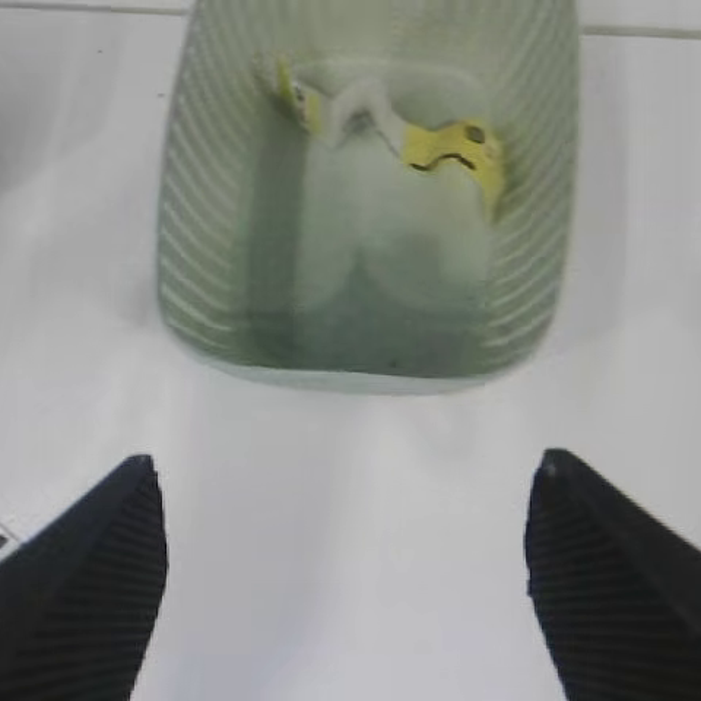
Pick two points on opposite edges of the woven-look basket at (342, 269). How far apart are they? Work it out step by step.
Physical size ≈ 15.5 cm
Edges: (161, 195), (571, 195)
Apparent size = 571 − 161 = 410 px
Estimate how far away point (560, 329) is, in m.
0.342
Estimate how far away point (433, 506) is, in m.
0.324
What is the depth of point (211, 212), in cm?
31.6
